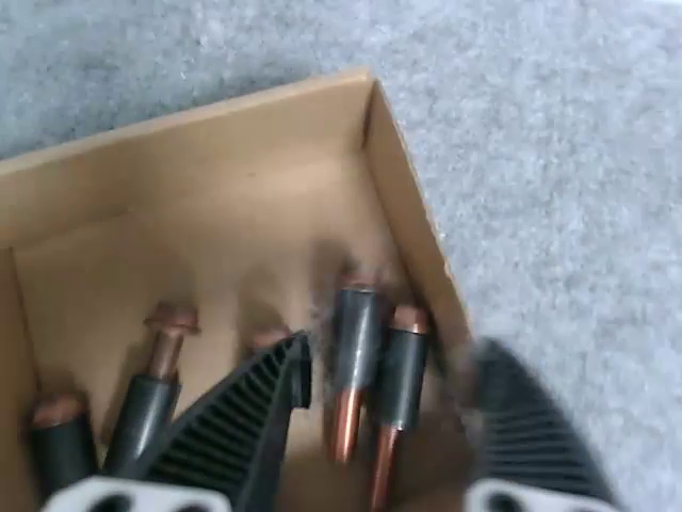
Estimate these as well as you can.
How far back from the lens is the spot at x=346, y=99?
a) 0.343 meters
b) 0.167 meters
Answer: b
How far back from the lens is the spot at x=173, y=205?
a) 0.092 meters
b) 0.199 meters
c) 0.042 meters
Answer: b
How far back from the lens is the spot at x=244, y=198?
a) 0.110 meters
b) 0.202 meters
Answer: b
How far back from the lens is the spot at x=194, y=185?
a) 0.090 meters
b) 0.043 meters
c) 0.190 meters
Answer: c
